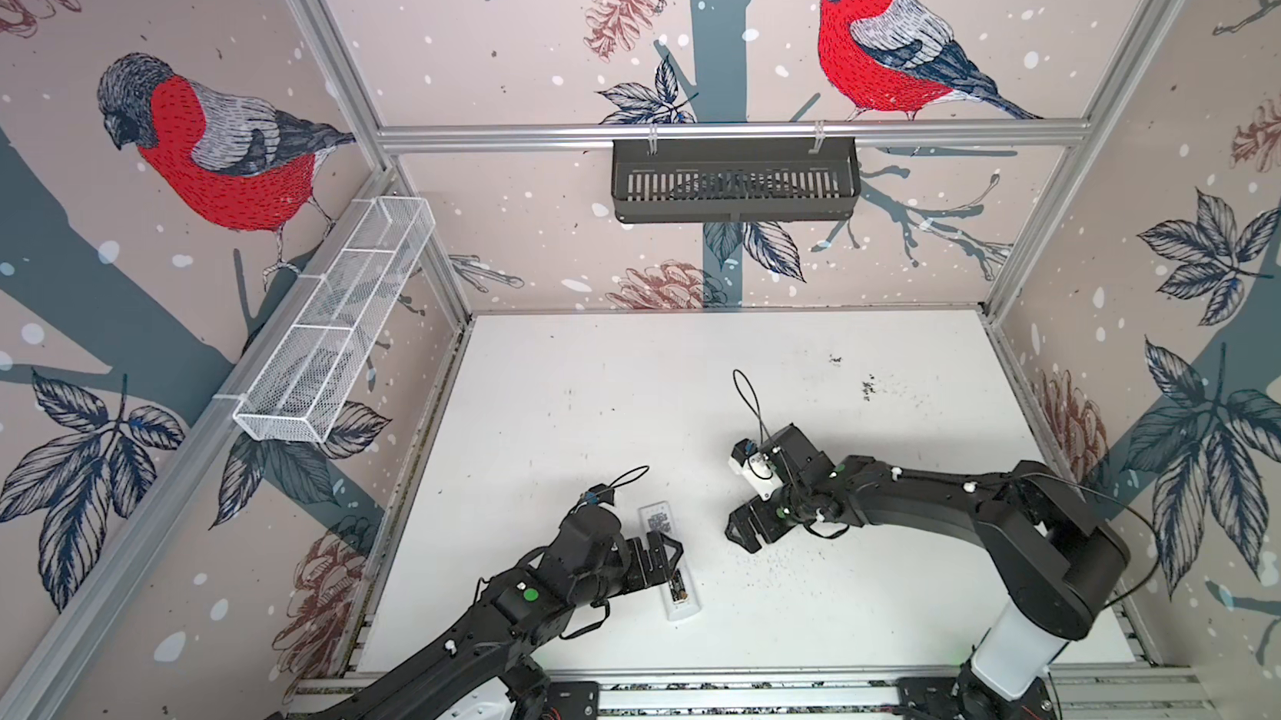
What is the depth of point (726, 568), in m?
0.876
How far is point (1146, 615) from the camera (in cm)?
85.7
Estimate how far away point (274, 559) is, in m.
0.753
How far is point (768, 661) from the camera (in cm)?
79.6
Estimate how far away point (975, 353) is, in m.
1.169
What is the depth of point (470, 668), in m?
0.528
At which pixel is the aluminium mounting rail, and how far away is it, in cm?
(1150, 709), 75.0 cm
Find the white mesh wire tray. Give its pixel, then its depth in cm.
(297, 393), 72.2 cm
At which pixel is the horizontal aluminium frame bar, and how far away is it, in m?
(1028, 135), 0.959 m
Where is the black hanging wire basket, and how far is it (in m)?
(652, 179), 0.979 m
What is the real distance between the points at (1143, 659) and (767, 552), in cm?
55.3
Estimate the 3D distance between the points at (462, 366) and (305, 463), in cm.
39.4
